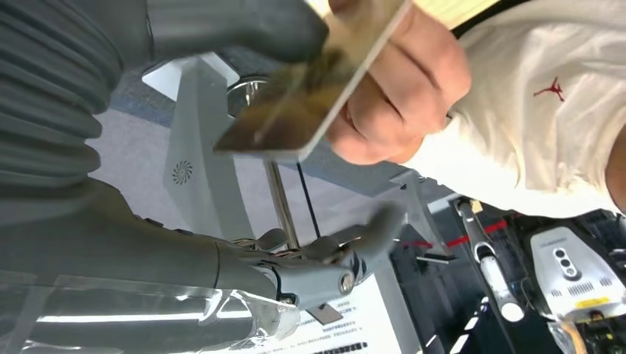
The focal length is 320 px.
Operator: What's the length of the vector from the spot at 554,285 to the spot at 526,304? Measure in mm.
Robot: 174 millimeters
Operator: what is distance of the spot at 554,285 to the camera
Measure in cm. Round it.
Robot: 135 centimeters
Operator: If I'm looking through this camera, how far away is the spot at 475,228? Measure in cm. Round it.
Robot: 167 centimeters
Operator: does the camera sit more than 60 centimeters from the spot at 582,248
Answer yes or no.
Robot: Yes
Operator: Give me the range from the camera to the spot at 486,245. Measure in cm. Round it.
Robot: 158 centimeters
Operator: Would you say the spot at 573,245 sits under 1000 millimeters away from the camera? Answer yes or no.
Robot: No
